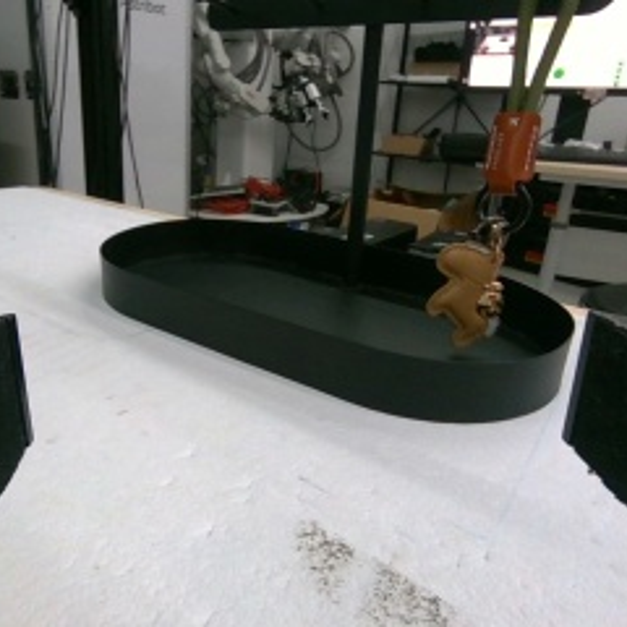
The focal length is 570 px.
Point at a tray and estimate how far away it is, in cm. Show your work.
Location: (270, 343)
Endpoints: (102, 265), (560, 371)
Apparent size = √((560 - 102)² + (371 - 265)²) = 470 px
Actual size ≈ 25.2 cm
Distance from the camera = focal length × actual size / apparent size = 570 × 25.2 / 470 = 30.6 cm
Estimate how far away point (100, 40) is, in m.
1.385
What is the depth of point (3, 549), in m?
0.170
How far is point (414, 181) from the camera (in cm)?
327.2
